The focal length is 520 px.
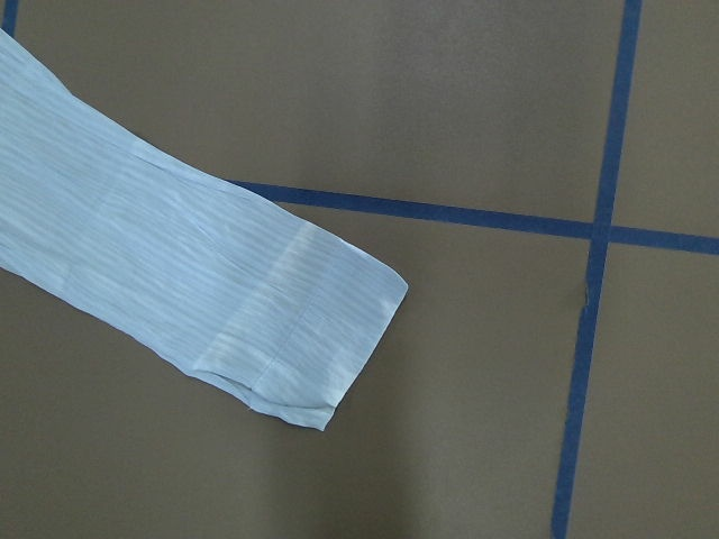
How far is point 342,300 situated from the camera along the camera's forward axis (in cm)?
32.6

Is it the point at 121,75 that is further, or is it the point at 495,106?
the point at 121,75

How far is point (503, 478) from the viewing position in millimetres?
319

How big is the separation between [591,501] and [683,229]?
6.77 inches

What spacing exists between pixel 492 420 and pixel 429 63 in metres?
0.22

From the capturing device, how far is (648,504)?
1.017 feet

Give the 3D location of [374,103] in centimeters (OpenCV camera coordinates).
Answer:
(0.9, -10.3, 32.5)

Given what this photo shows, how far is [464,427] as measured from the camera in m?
0.32

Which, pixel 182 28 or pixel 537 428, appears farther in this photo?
pixel 182 28

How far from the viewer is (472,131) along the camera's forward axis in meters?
0.32

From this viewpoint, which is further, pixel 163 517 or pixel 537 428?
pixel 163 517

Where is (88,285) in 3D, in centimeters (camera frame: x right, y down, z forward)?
(-18.1, 1.2, 34.4)

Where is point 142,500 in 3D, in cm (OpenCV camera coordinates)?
(-14.5, 15.4, 34.3)

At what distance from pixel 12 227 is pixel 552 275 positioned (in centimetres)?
35.3

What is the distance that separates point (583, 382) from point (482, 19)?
22.9 centimetres

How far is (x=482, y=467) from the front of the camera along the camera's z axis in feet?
1.05

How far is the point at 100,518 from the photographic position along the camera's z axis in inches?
13.63

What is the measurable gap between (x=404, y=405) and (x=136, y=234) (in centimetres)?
20.6

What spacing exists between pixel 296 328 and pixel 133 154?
15.7cm

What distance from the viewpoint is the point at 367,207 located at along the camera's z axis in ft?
1.07

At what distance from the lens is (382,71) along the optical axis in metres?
0.33
